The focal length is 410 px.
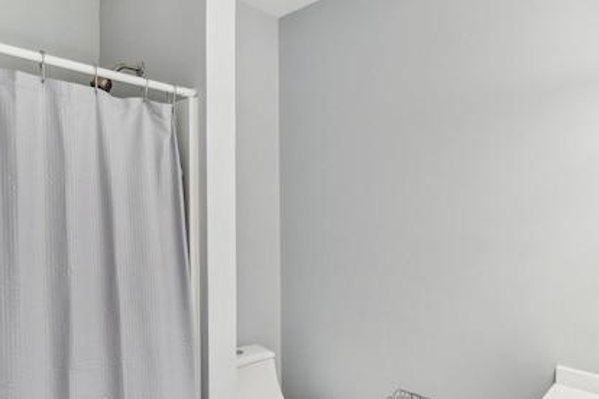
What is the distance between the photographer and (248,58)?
7.77ft

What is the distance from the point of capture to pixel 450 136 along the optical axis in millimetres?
1718

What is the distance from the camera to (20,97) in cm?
114

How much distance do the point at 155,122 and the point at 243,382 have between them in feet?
4.26

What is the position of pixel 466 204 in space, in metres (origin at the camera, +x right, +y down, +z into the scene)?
(0.69, 0.02, 1.65)

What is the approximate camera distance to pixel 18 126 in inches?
44.2

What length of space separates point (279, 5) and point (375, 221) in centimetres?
134

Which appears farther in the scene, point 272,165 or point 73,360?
point 272,165

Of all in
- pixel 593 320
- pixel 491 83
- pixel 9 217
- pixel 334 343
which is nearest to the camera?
pixel 9 217

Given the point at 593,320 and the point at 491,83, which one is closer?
the point at 593,320

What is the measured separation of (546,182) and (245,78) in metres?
1.62

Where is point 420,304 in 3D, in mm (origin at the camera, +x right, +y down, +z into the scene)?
(542, 469, 1788)

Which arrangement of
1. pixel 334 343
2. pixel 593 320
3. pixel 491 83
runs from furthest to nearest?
pixel 334 343
pixel 491 83
pixel 593 320

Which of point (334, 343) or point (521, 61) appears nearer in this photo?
point (521, 61)

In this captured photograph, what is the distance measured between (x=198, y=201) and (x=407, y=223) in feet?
3.07

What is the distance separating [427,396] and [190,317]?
1110 millimetres

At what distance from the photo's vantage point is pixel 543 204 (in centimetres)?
144

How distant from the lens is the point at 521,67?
1517 mm

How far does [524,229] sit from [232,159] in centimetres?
110

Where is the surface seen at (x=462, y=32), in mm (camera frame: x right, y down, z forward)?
(680, -691, 1695)

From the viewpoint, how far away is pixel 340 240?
213 cm

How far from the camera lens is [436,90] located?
1771 millimetres

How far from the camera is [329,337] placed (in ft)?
7.09
